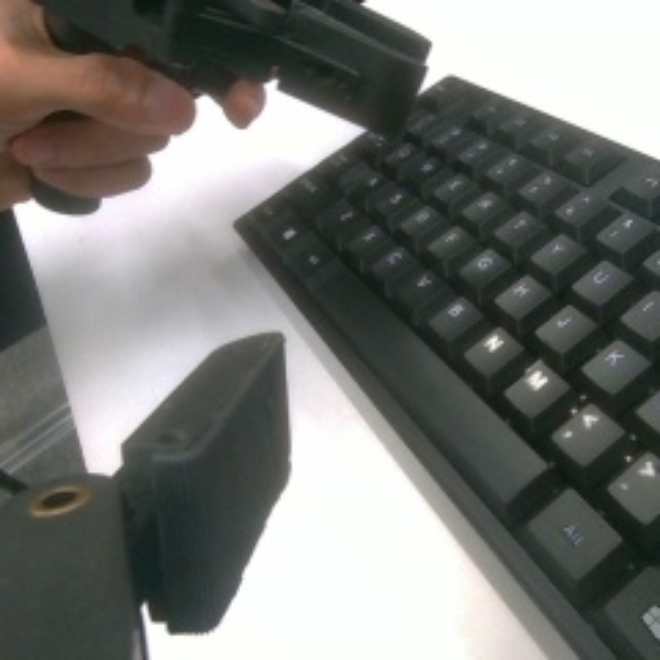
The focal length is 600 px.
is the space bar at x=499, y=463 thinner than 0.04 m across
Yes

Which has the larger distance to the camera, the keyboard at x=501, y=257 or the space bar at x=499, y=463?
The keyboard

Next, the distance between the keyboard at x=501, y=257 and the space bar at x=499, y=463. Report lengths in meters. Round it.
0.07 m

